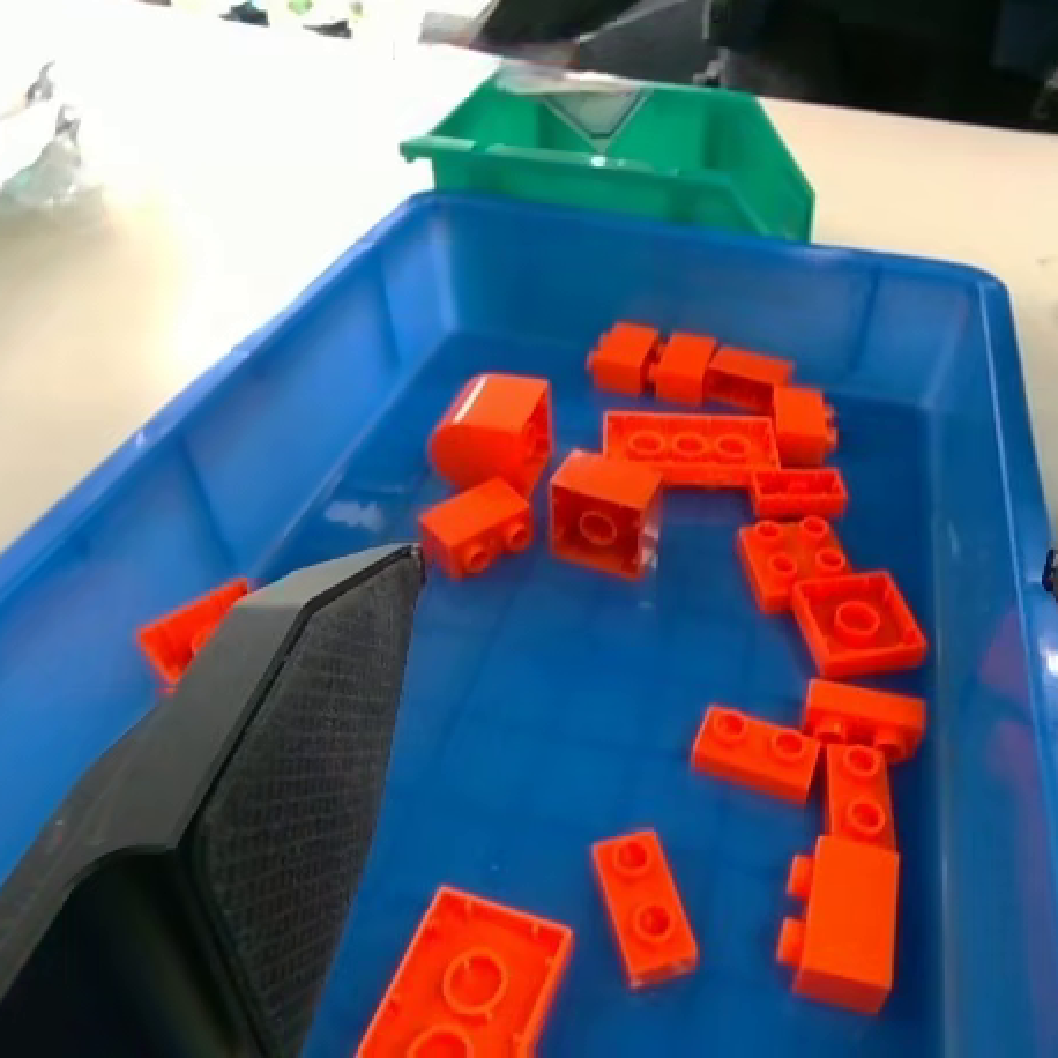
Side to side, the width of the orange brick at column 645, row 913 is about 15 mm.
